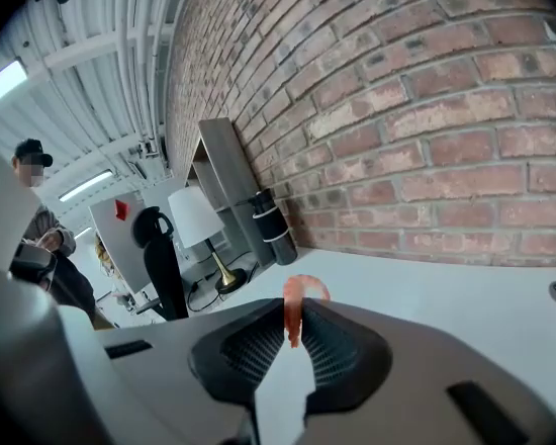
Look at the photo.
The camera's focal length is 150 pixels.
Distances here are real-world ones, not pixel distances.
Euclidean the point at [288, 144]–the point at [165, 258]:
70.6 cm
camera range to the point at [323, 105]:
27.7 cm
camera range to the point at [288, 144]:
40.5 cm
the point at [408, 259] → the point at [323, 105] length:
39.7 cm
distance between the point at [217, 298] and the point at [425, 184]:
65.6 cm
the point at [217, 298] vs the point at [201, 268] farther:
the point at [201, 268]
